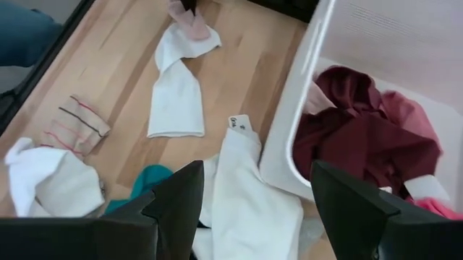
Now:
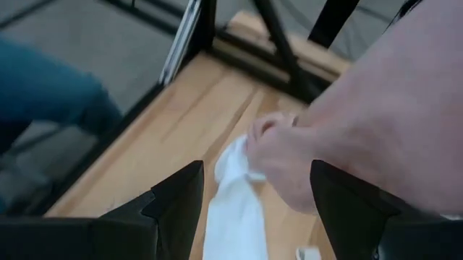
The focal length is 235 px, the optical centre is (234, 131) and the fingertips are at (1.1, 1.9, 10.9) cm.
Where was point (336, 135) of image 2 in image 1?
out of view
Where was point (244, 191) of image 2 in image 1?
[182, 72]
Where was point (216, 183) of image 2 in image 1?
[158, 69]
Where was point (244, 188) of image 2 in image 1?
[181, 69]
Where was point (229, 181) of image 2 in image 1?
[167, 65]
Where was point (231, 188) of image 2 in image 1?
[170, 70]
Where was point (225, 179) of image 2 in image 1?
[164, 64]
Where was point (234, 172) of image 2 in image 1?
[170, 57]
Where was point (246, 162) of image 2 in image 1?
[180, 47]
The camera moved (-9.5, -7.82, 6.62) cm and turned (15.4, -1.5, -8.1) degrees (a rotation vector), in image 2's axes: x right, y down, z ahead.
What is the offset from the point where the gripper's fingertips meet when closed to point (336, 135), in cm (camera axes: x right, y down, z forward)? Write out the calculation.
Match in image 1: out of view, so can't triangulate
Depth ≈ 11.4 cm
Right of the camera = (x - centre x) × depth / focal length = (336 - 234) × 11.4 / 235 = 4.9 cm
Down from the camera = (y - centre y) × depth / focal length = (135 - 131) × 11.4 / 235 = 0.2 cm
Offset = (right, down, depth) - fingertips = (4.9, 0.2, 11.4) - (1.1, 1.9, 10.9) = (3.8, -1.7, 0.5) cm
Would the fingertips close on that exact spot? maybe
